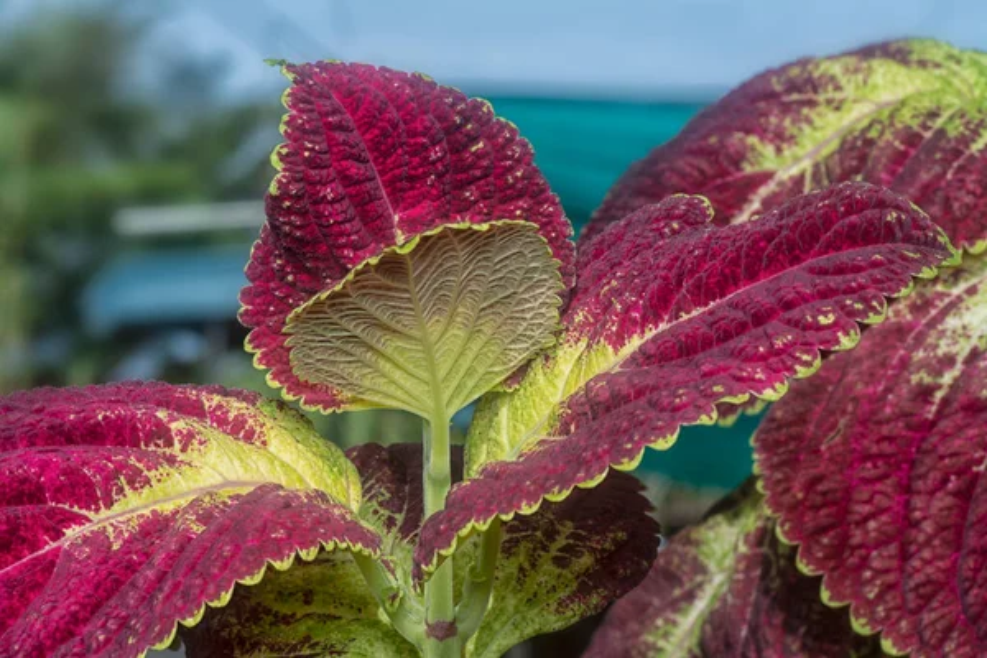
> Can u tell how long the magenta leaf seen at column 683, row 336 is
Around 95 mm, longest side.
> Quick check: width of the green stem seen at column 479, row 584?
Somewhere near 5 mm.
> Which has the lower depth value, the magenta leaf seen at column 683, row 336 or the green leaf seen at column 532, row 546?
I'd say the magenta leaf.
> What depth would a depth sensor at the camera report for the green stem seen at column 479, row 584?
Depth: 325 mm.
